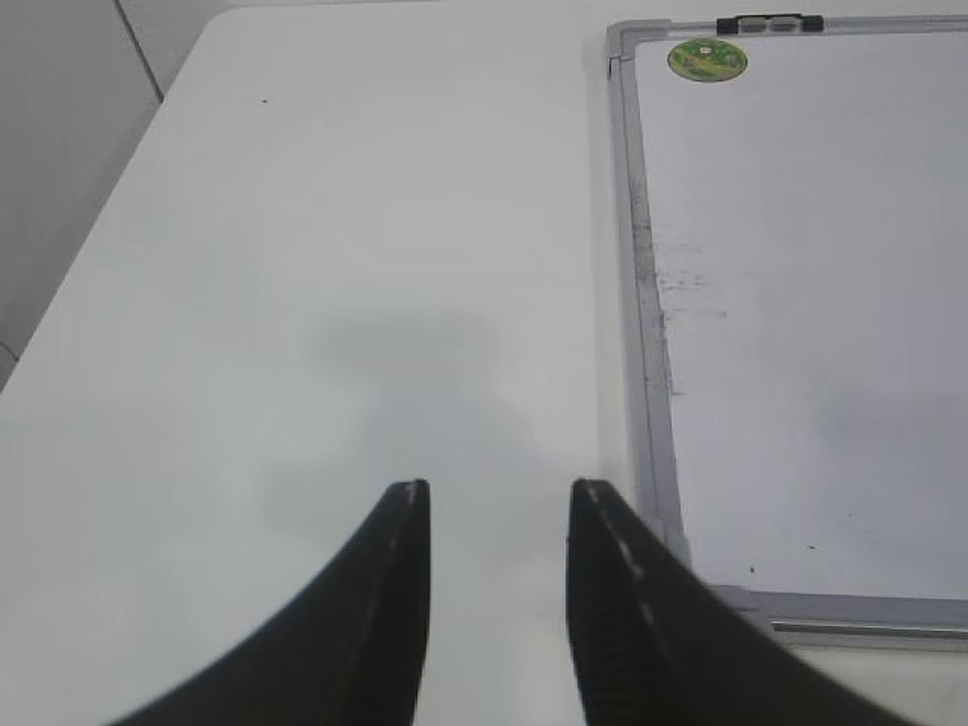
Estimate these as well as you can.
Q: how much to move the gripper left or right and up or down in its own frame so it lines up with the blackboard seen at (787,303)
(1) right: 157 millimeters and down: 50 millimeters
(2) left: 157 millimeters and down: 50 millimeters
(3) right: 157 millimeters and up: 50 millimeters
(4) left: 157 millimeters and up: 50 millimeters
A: 1
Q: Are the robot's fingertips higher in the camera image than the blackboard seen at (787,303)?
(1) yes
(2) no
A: 2
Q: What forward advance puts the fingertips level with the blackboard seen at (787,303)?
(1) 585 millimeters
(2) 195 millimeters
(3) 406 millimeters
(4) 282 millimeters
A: 4
